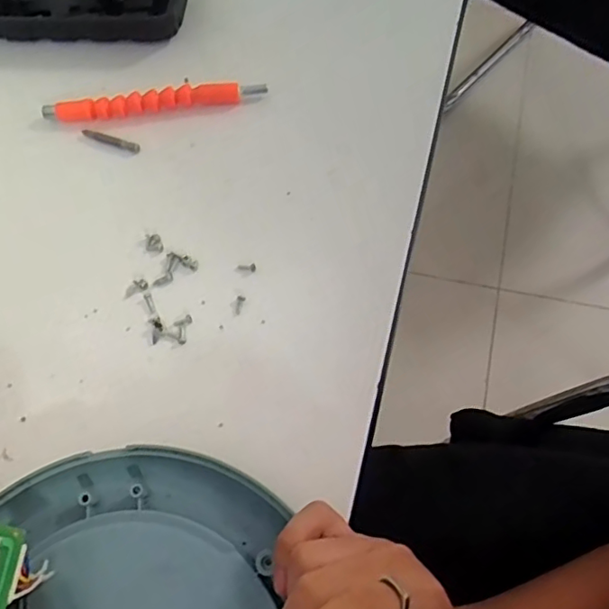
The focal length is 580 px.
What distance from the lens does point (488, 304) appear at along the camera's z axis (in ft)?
3.53

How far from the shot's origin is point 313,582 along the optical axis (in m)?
0.25

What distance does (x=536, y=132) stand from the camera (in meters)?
1.13

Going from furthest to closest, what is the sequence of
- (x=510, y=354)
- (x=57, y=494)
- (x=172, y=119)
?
(x=510, y=354) > (x=172, y=119) > (x=57, y=494)

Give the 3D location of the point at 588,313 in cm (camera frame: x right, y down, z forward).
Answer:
(51.3, 1.5, 104.0)

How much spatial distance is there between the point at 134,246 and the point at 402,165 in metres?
0.19

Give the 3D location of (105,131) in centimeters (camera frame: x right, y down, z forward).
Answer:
(-14.8, -12.9, 43.0)

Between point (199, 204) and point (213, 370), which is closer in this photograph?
point (213, 370)

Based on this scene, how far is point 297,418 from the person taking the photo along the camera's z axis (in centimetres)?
34.3

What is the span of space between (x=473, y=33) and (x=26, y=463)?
4.365 ft

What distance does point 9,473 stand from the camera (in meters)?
0.34

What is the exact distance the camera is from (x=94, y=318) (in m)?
0.38

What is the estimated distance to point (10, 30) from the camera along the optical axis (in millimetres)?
465

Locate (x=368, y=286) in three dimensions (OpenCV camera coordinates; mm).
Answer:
(41, -12, 371)

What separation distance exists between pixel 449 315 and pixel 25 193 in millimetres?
848

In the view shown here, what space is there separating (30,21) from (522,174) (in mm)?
1004

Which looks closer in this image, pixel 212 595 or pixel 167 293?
pixel 212 595

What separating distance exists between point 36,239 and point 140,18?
0.647 feet

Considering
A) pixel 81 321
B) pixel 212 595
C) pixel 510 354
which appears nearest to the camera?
pixel 212 595

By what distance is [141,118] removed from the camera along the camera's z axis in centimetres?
43.2

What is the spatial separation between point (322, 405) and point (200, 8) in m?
0.35

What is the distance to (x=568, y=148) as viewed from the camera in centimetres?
106.8
